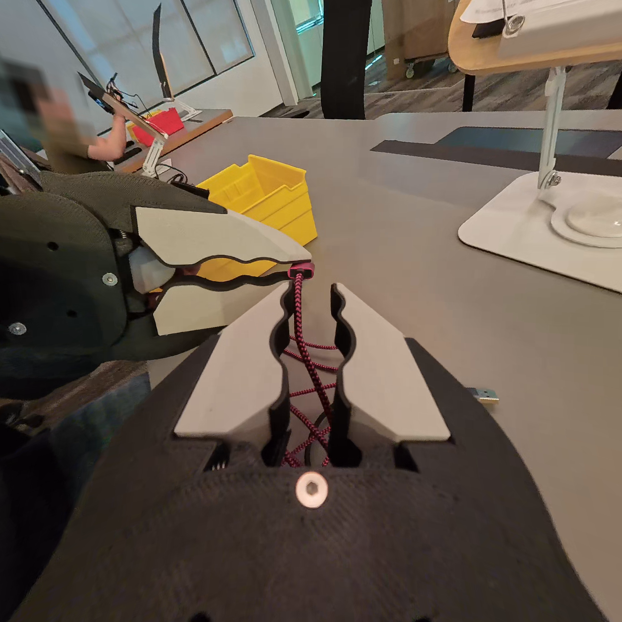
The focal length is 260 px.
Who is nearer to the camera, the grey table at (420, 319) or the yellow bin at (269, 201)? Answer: grey table
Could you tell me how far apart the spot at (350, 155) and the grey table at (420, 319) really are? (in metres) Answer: 0.494
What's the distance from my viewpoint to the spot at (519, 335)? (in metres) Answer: 0.225
